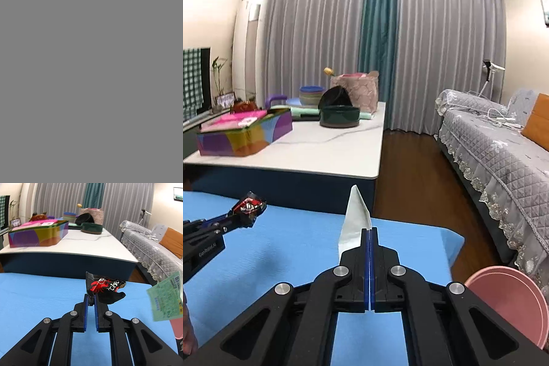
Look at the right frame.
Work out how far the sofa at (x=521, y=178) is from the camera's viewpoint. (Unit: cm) 49.4
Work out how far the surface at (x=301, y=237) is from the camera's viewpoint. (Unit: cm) 32.2
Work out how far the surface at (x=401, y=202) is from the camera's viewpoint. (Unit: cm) 95.9
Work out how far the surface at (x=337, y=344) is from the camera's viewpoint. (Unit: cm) 16.8
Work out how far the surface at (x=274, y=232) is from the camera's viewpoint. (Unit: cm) 32.4
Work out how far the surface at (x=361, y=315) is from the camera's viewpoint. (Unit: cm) 20.8
